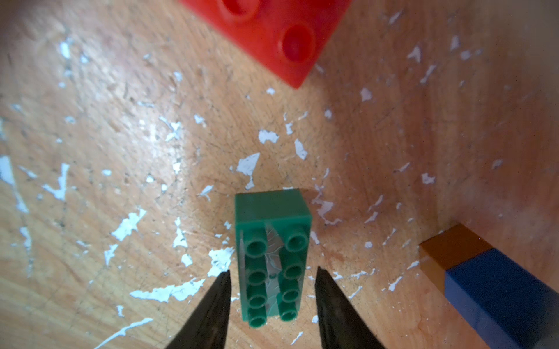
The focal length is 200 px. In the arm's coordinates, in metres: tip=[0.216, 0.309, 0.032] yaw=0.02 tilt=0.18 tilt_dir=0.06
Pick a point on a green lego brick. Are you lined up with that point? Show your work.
Green lego brick: pixel (272, 215)
Spot straight below the gripper: (274, 281)
Offset right in the picture: about 0.000 m
Offset up in the picture: about 0.036 m
Picture right, in the arm's axes = (cos(yaw), sin(yaw)) = (cos(0.02), sin(0.02)) = (1.000, 0.020)
Picture up, in the arm's axes = (-sin(yaw), cos(yaw)) = (-0.020, 1.000)
Move = offset right * picture right + offset up * picture up = 0.000 * (1.000, 0.020) + 0.036 * (-0.020, 1.000) = (-0.001, 0.036) m
New position = tip + move = (0.216, 0.309) + (-0.001, 0.036) = (0.215, 0.345) m
Distance to move = sqrt((-0.001)^2 + 0.036^2) = 0.036 m
Lined up (within 0.02 m)? 0.036 >= 0.02, so no
